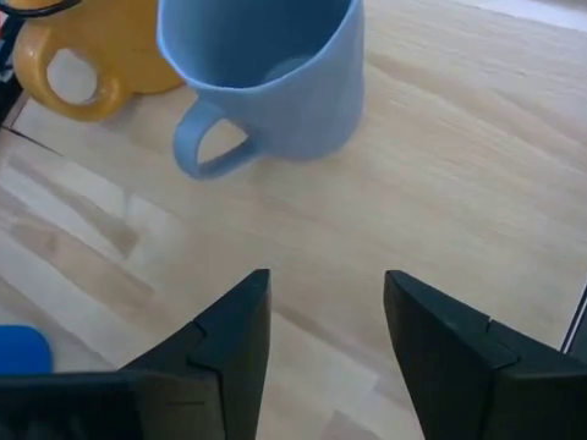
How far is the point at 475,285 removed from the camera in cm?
20.6

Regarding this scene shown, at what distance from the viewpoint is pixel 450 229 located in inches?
8.47

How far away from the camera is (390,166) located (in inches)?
9.11

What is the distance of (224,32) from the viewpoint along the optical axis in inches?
7.61

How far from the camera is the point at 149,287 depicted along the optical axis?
42.3cm

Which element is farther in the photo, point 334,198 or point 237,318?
point 334,198

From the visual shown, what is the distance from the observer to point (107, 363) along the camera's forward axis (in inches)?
16.37

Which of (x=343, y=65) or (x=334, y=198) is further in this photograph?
(x=334, y=198)

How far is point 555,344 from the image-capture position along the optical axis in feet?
0.628

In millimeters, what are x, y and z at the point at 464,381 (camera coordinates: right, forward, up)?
(28, 66, -27)

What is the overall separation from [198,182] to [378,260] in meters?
0.126

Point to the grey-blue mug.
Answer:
[267,73]

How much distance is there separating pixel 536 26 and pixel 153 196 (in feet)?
0.845

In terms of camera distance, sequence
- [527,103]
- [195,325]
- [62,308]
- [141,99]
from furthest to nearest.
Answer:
[62,308] > [141,99] > [527,103] > [195,325]

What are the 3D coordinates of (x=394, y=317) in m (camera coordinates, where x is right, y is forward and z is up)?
(0.024, 0.097, -0.024)

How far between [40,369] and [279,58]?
40.1 centimetres

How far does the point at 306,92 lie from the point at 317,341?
0.854ft

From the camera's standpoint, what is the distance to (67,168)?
49.0cm
